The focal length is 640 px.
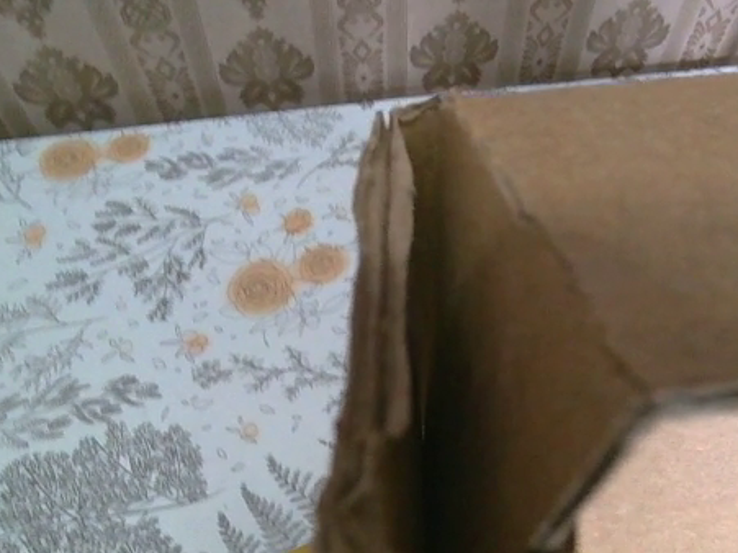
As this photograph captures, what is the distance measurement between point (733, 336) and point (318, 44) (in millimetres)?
467

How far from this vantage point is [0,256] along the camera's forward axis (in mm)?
429

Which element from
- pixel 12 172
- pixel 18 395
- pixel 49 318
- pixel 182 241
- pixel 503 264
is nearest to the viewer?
pixel 503 264

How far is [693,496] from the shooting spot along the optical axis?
0.366 feet

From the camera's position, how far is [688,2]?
479 millimetres

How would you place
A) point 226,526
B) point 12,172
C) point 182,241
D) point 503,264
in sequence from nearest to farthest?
1. point 503,264
2. point 226,526
3. point 182,241
4. point 12,172

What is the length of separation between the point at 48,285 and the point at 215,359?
12.3cm

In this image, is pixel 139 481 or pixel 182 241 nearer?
pixel 139 481

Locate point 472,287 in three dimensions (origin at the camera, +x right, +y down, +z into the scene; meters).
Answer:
(0.012, 0.001, 0.076)

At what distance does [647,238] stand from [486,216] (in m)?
0.019

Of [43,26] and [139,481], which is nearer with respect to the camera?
[139,481]

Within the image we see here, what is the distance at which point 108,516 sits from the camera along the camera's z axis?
0.335 meters

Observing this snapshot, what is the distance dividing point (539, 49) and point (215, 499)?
39.9cm

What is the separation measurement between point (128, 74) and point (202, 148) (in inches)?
2.84

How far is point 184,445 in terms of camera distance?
0.354 metres

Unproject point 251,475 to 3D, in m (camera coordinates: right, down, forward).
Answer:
(-0.063, 0.107, 0.343)

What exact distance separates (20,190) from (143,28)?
0.139 m

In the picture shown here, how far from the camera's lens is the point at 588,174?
0.068 meters

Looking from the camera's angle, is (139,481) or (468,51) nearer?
(139,481)

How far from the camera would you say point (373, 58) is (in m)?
0.489

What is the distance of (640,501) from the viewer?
0.365 feet

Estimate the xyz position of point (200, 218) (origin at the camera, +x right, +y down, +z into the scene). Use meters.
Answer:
(-0.112, -0.038, 0.441)

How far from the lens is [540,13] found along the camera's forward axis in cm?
47.3
